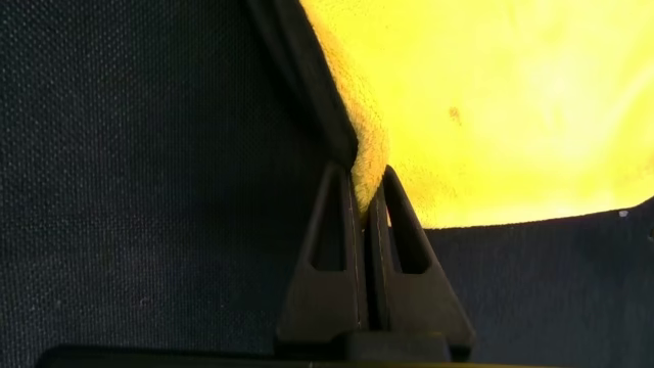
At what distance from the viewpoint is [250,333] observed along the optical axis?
0.147 m

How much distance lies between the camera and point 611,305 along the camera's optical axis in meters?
0.259

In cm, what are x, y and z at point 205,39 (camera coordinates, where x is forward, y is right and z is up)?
(12.9, -4.5, 5.6)

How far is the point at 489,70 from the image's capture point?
0.593 feet

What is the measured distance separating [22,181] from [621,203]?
1.084 ft

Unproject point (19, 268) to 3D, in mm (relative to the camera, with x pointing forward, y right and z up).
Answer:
(113, -104, -30)

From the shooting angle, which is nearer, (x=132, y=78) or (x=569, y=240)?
(x=132, y=78)

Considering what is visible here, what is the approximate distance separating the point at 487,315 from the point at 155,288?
191 mm

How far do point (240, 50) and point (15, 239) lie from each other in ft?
0.345

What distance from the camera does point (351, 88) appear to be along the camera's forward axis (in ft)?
0.424

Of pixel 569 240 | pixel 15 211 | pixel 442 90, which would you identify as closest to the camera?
pixel 15 211

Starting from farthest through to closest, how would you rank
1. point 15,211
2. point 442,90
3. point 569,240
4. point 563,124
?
1. point 569,240
2. point 563,124
3. point 442,90
4. point 15,211

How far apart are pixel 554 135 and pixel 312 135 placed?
15.7 cm

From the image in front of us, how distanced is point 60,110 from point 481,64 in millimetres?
193

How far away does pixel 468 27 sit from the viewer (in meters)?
0.171

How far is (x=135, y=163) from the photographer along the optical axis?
12.4 centimetres

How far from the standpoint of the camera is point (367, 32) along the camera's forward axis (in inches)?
6.00

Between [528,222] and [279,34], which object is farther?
[528,222]

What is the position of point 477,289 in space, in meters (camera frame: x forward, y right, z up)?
(0.200, 0.096, -0.065)

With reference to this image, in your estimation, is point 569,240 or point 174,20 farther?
point 569,240

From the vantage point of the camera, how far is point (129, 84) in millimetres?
121

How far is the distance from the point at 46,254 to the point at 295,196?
94mm

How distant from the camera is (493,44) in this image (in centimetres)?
17.8
